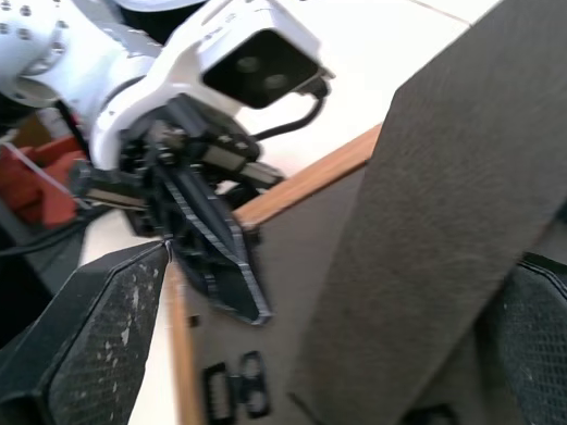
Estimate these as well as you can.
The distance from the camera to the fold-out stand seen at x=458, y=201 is 8.4 cm.
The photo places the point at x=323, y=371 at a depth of 11.0 cm.
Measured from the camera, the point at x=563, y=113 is 7.3 cm away.
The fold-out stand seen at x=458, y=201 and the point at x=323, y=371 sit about 5.6 cm from each other.
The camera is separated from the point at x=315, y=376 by 11.2 cm.
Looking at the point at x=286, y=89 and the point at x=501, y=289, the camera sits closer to the point at x=501, y=289.
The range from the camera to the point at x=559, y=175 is 7.3 cm.
